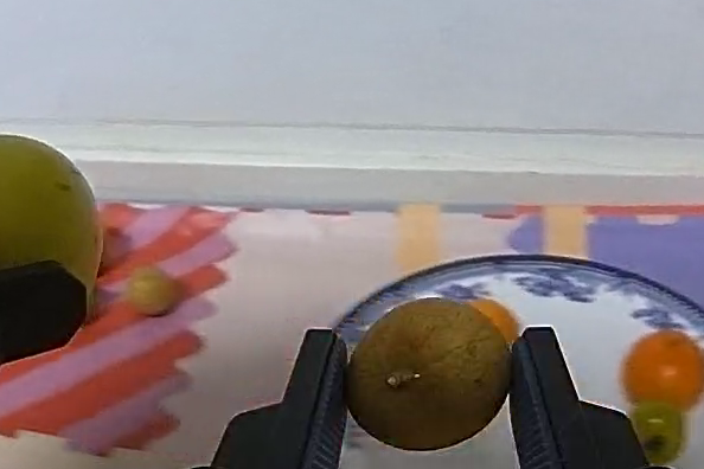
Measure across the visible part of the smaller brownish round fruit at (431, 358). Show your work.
Physical size: about 2.4 cm
Edges: (424, 452), (437, 297)
Size in pixels = sqrt((437 - 424)^2 + (452 - 297)^2) = 156 px
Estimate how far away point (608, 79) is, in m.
0.42
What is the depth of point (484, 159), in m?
0.44
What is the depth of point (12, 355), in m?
0.11
